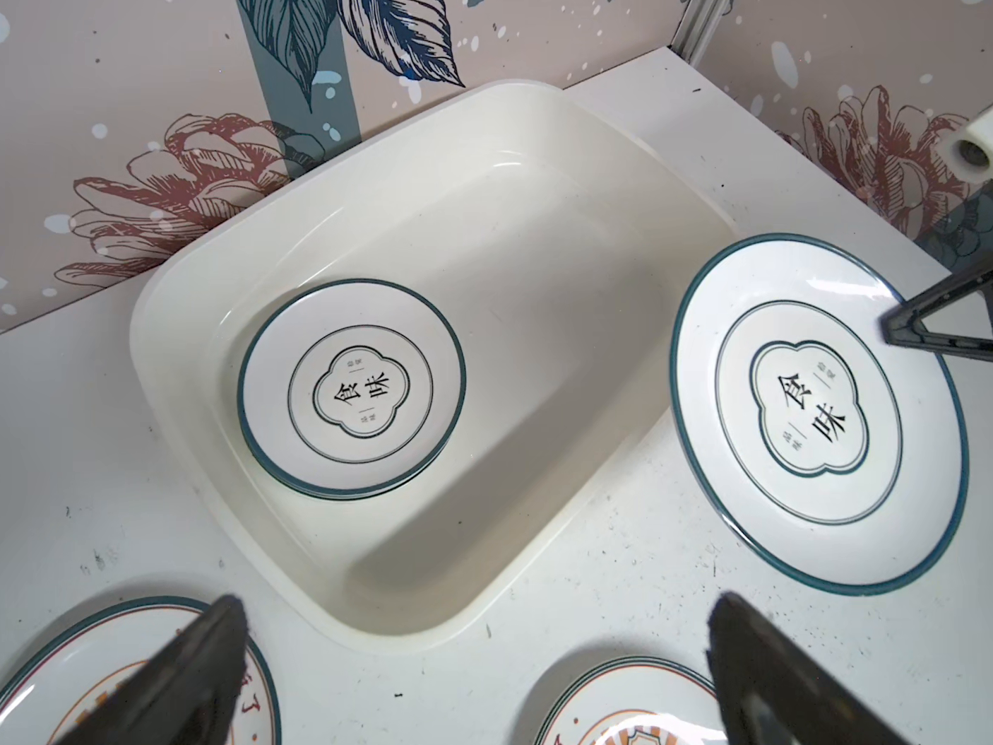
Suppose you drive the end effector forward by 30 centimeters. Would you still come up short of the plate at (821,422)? no
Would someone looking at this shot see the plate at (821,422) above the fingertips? Yes.
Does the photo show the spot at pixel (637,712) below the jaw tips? Yes.
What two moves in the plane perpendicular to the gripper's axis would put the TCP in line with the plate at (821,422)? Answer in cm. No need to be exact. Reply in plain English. It's 19 centimeters right and 7 centimeters down.
